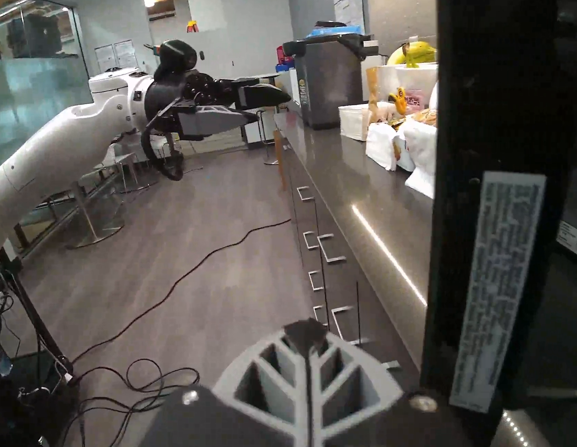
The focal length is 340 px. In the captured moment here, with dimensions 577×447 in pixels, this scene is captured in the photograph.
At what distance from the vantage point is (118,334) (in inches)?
66.36

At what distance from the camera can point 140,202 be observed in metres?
3.725

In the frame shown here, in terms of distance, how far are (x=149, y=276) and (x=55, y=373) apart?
975 mm

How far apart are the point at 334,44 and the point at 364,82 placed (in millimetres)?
192

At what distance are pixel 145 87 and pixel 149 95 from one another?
15 millimetres

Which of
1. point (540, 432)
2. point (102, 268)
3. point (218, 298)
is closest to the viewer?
point (540, 432)

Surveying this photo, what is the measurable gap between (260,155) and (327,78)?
3619 millimetres

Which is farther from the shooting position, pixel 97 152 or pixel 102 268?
pixel 102 268

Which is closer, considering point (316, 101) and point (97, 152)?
point (97, 152)

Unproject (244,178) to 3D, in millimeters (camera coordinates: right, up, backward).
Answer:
(-513, 533, -3880)

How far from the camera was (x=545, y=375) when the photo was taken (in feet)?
0.740

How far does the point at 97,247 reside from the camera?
9.146ft

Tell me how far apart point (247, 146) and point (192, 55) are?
4.947 m

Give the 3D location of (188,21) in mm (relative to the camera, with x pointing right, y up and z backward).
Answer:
(-1366, 2750, -4381)

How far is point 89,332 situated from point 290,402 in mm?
2050

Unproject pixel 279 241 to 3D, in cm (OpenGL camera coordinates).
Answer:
(-6.5, -11.8, -234.0)

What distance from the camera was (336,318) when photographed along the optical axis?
28.30 inches

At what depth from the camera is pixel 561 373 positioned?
0.223m

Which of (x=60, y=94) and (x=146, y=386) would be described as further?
(x=60, y=94)

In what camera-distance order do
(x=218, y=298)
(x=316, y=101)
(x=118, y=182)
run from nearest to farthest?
(x=316, y=101) < (x=218, y=298) < (x=118, y=182)

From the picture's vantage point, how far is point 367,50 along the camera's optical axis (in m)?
1.395

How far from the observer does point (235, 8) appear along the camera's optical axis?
4.288 m

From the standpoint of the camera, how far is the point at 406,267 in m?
0.394
